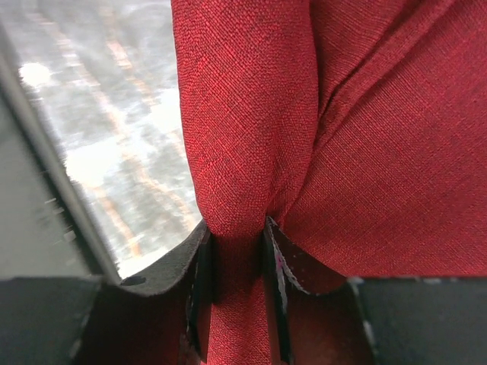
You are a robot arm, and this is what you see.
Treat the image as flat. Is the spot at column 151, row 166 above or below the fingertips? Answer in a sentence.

In the image, the spot at column 151, row 166 is above the fingertips.

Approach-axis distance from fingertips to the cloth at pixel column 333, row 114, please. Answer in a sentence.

Depth-wise, along the approach, the cloth at pixel column 333, row 114 lies in front of the fingers by 2.4 cm.

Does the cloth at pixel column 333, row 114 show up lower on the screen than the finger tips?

No.

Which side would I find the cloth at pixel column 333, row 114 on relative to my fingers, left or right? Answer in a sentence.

Aligning the TCP with the cloth at pixel column 333, row 114 requires a shift to the right.

